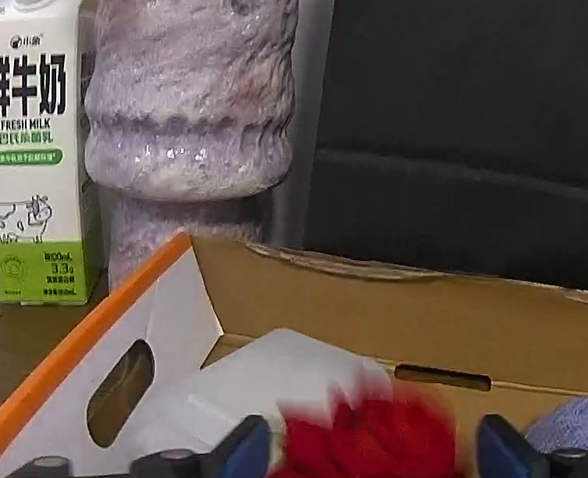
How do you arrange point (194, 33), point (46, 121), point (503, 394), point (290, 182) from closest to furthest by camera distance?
point (194, 33) → point (503, 394) → point (46, 121) → point (290, 182)

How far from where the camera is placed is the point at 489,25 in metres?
0.294

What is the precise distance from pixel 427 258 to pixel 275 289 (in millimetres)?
91

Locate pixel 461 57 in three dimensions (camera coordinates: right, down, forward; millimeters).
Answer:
(89, -101, 301)

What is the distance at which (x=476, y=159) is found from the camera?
317 mm

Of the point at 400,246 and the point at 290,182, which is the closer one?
the point at 400,246

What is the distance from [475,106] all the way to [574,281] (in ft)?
0.405

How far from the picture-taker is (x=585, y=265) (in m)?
0.321

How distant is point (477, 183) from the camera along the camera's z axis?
32.0 cm

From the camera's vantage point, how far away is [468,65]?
0.992 feet

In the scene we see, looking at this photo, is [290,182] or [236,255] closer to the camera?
[236,255]

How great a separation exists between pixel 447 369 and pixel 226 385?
0.596 ft

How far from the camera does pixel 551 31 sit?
29.0 cm

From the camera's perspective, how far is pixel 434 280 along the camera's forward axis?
0.319 metres

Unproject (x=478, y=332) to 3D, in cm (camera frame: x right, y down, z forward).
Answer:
(10.7, 5.4, 32.4)

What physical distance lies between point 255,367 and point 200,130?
15.1 centimetres

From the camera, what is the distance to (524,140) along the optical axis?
1.016 feet

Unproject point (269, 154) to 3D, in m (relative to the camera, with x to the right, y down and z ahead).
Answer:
(-0.015, -0.050, 0.343)

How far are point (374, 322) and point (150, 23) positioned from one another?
212mm

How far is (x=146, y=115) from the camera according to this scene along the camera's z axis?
0.306 metres

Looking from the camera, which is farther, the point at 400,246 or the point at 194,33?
the point at 400,246

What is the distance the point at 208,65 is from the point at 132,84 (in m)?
0.043

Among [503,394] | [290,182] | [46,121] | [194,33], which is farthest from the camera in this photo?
[290,182]
